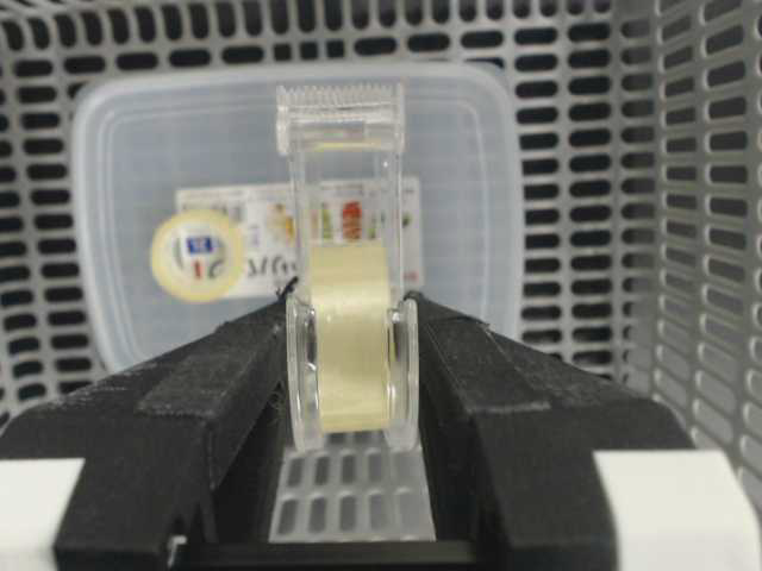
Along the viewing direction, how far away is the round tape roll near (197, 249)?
357 mm

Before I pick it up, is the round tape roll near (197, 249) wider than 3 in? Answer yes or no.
no

